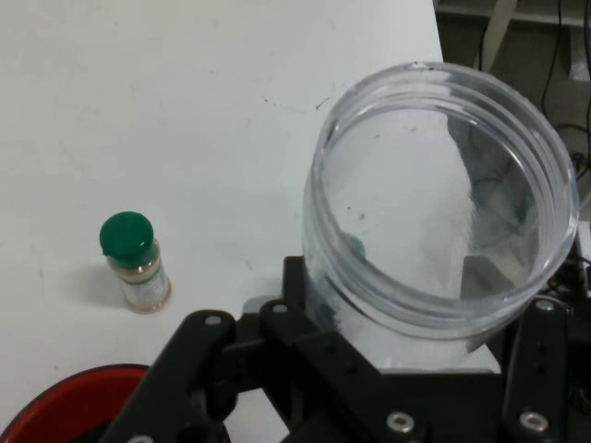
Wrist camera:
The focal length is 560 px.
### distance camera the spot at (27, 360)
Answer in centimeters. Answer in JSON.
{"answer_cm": 44.2}

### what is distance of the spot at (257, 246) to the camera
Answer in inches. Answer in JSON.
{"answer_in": 20.0}

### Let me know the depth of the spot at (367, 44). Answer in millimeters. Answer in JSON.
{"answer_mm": 663}

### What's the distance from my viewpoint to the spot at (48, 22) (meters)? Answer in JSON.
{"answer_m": 0.652}

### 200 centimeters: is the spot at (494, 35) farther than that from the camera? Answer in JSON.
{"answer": false}

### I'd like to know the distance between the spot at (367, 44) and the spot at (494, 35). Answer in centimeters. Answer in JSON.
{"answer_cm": 66.7}

